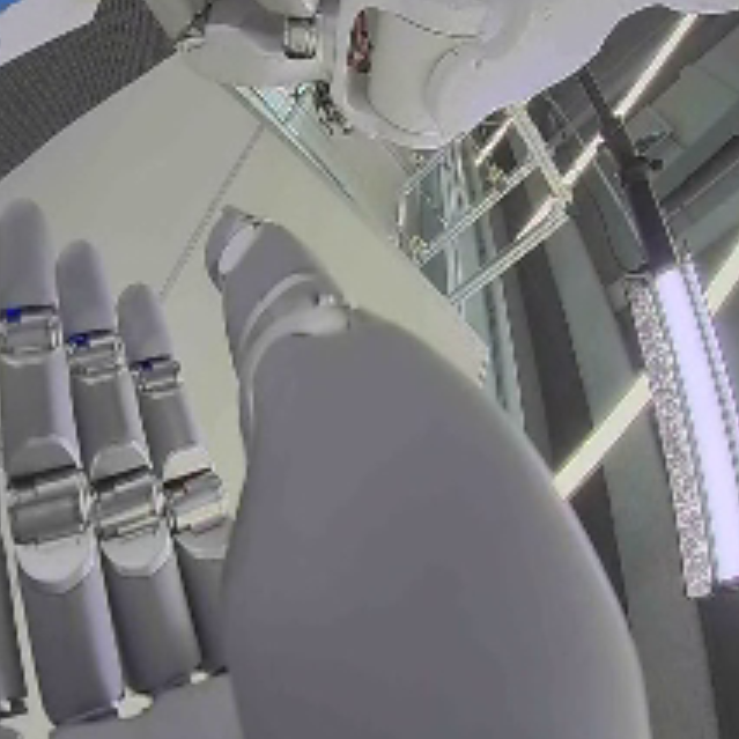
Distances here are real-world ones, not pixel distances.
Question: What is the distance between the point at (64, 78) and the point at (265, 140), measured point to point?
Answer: Around 1.03 meters, point to point.

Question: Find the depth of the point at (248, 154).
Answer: I'd estimate 1.30 meters.

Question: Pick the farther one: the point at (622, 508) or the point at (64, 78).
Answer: The point at (622, 508) is further.

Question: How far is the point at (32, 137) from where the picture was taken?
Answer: I'd say 0.37 meters.

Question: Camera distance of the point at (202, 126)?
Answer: 1.23 meters.

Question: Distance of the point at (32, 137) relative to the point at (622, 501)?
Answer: Roughly 2.97 meters in a straight line.

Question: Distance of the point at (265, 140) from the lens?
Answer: Roughly 1.33 meters from the viewpoint.

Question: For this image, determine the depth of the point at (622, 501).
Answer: About 2.56 meters.

